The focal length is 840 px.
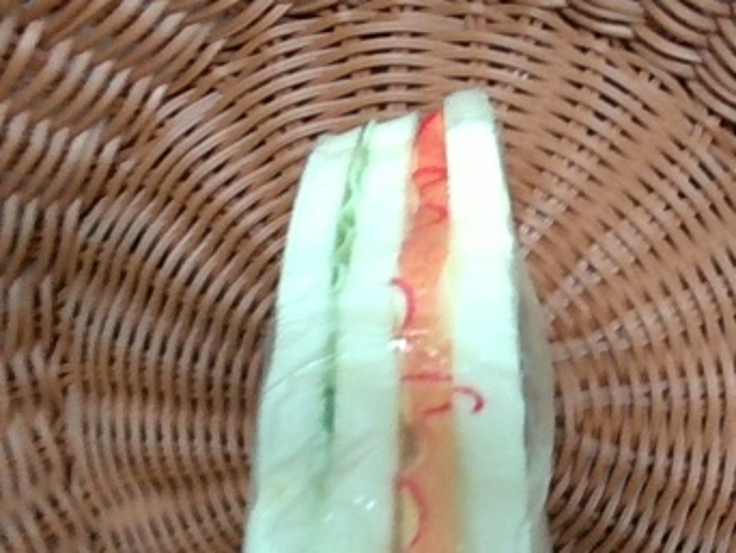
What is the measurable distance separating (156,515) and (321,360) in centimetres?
11.7

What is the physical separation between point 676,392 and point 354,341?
4.21 inches

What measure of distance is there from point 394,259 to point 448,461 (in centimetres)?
4.5

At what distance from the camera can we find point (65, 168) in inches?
9.28

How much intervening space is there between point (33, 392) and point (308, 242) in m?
0.115

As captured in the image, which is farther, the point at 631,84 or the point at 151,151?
the point at 151,151

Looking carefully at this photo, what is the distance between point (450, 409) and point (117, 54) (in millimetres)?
136

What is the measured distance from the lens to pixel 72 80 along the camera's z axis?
0.732 feet

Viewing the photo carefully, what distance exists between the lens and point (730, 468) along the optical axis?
214 mm

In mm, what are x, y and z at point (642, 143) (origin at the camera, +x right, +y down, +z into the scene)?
(72, -35, 219)

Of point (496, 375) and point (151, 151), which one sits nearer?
point (496, 375)

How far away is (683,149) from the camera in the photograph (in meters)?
0.218

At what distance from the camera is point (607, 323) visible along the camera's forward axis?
222 mm

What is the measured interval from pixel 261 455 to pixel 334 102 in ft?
0.370

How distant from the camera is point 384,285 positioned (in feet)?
0.537

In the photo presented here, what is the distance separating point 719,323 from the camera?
0.217m

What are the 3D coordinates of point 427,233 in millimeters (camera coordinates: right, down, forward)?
(12, -8, 170)

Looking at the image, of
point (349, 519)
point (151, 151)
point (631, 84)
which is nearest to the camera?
point (349, 519)

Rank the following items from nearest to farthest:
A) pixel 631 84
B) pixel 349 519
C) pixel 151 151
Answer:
1. pixel 349 519
2. pixel 631 84
3. pixel 151 151

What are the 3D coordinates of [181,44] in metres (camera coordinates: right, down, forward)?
(-0.047, -0.059, 0.228)

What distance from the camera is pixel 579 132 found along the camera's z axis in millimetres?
221

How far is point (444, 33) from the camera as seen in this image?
227mm

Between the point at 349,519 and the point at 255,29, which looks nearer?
the point at 349,519
